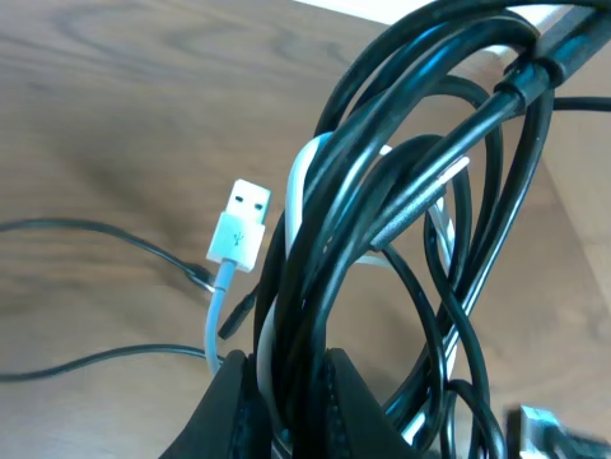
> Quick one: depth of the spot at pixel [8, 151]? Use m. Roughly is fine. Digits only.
0.31
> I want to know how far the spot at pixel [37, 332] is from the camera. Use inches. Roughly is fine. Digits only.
11
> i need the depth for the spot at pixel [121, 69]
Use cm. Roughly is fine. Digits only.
39
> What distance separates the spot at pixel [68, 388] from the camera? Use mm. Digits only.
285
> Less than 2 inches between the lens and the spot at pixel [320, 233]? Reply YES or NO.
NO
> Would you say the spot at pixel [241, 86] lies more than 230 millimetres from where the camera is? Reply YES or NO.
YES
